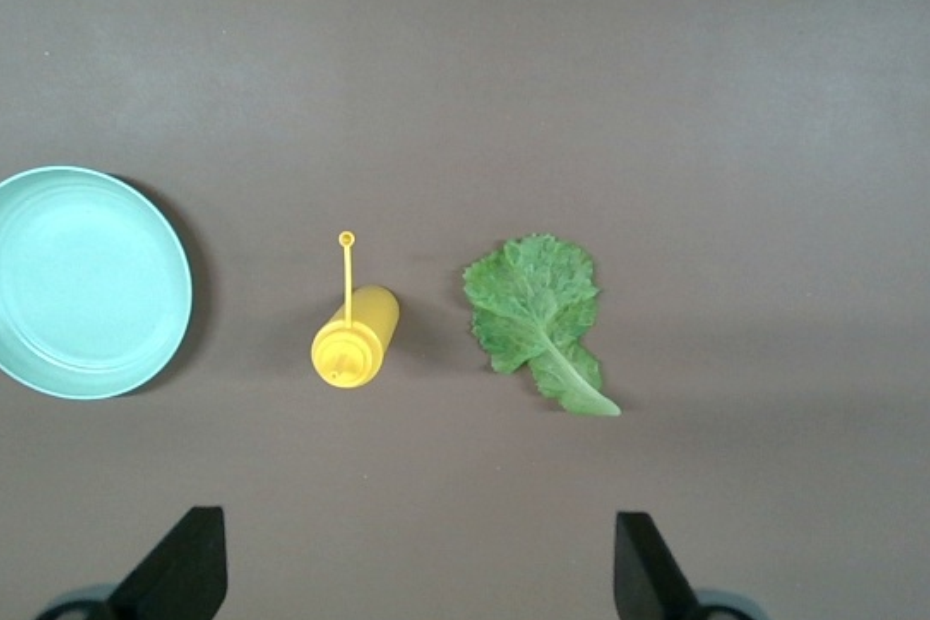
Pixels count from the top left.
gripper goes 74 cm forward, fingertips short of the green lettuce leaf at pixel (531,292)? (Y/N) N.
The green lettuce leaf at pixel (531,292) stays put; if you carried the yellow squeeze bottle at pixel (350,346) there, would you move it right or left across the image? Right.
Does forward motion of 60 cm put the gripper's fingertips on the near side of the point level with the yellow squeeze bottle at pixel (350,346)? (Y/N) N.
